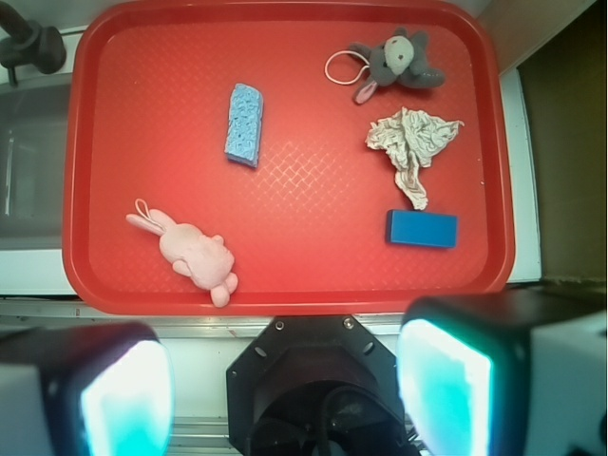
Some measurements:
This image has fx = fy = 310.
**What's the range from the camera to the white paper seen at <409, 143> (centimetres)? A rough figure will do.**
27 centimeters.

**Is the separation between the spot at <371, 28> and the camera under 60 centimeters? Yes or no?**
Yes.

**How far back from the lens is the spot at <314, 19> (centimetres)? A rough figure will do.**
30 centimeters.

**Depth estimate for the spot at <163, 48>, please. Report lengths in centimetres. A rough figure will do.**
30 centimeters.

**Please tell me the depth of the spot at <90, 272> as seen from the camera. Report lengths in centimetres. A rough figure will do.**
28 centimeters.

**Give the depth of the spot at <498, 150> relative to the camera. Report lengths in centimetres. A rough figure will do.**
29 centimeters.

